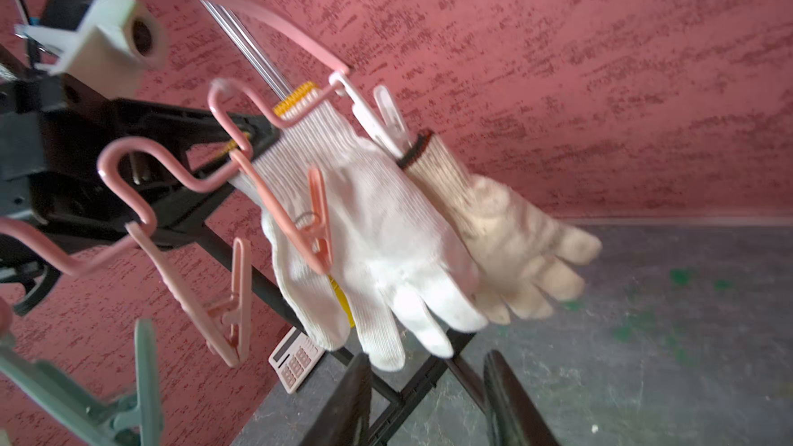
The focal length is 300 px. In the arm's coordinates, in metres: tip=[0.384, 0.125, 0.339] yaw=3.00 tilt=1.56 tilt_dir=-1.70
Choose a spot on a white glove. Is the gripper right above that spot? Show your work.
White glove: at (373, 223)
Where the gripper would land: below the image
Gap right in the image ≈ -0.037 m
Gap up in the image ≈ 0.105 m
Image right, in the arm's axes = (cos(yaw), sin(yaw)) = (cos(3.00), sin(3.00)) = (-0.990, 0.141)
Image up, in the arm's axes = (-sin(yaw), cos(yaw)) = (-0.141, -0.990)
Move = gap right * image right + gap up * image up = -0.037 * (-0.990, 0.141) + 0.105 * (-0.141, -0.990) = (0.022, -0.109) m
Goal = tip + move = (0.384, 0.125) + (0.022, -0.109) = (0.406, 0.016) m
Distance to move = sqrt(0.022^2 + (-0.109)^2) = 0.111 m
Lined up (within 0.02 m)? 0.111 >= 0.02, so no
